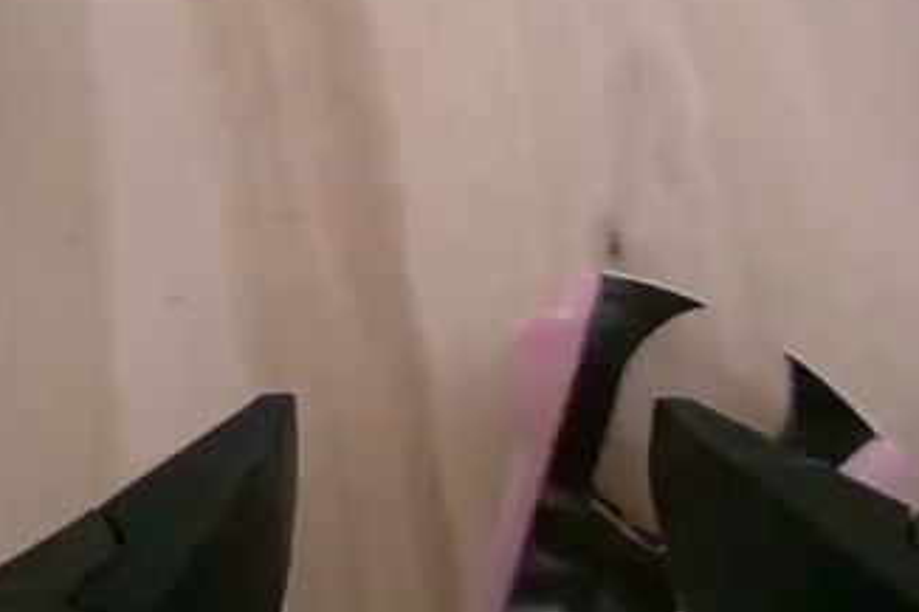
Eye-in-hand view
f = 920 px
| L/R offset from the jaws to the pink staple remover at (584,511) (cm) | 1.5 right |
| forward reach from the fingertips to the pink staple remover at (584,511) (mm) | 9 |
